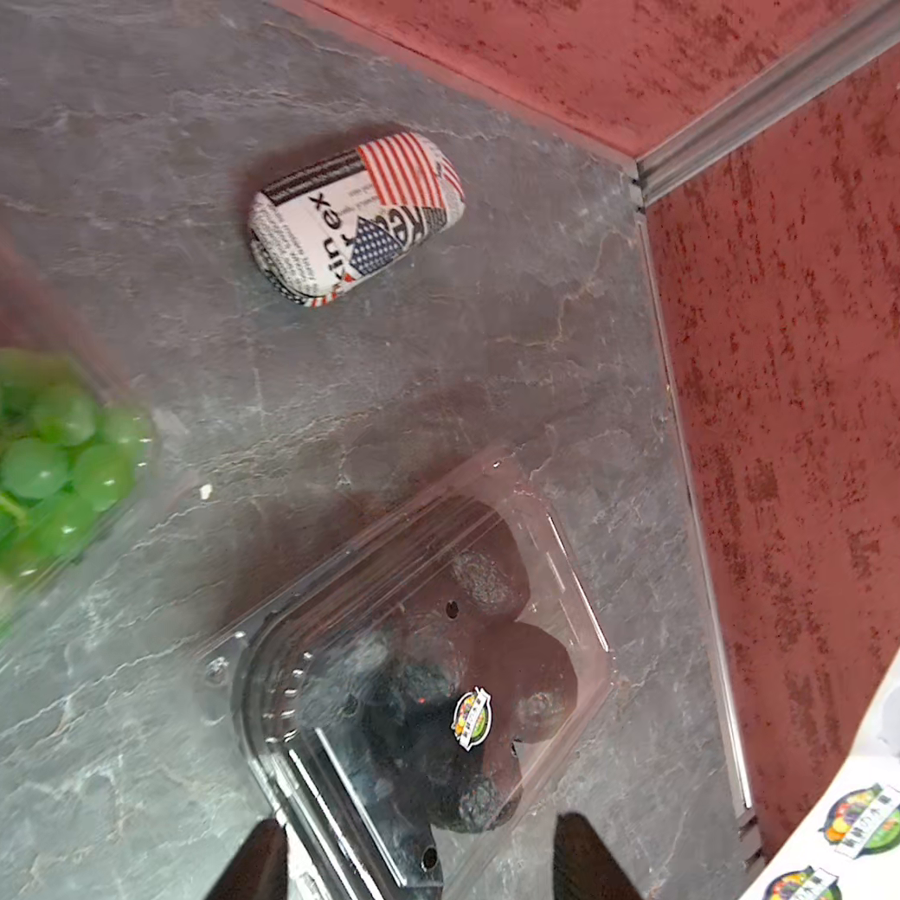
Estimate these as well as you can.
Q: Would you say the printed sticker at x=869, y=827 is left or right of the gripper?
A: right
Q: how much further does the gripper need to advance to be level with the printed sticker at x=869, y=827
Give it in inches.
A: 1.4 inches
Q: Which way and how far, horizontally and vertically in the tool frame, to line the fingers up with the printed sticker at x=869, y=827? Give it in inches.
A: right by 4.5 inches, down by 1.8 inches
